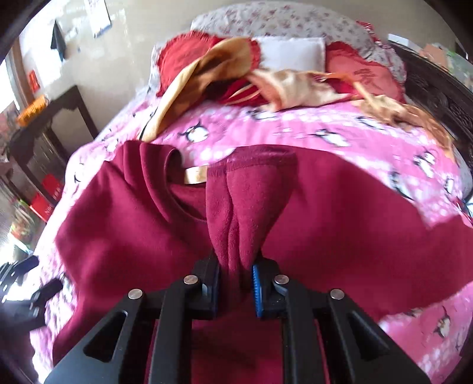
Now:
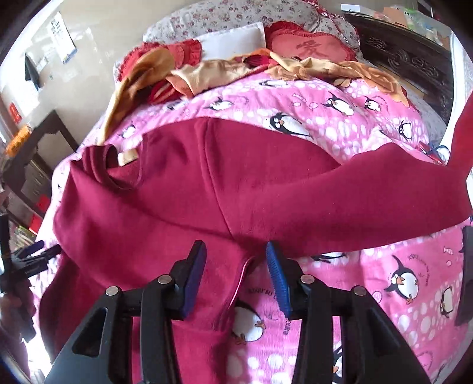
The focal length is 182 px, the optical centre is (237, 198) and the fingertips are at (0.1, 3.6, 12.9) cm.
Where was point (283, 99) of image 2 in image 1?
[388, 150]
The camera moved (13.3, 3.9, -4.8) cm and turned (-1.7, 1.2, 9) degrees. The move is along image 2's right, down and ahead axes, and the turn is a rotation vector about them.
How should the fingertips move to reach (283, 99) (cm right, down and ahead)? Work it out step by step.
Match in image 1: (388, 150)
Lens distortion: too large to triangulate
Depth by eye: about 24.4 cm
Right of the camera: about 7.1 cm
Down from the camera: about -15.2 cm
Offset = (right, down, depth) - fingertips = (7.1, -15.2, 24.4) - (0.1, 3.6, 12.9) = (7.0, -18.8, 11.5) cm
Between the fingers? no
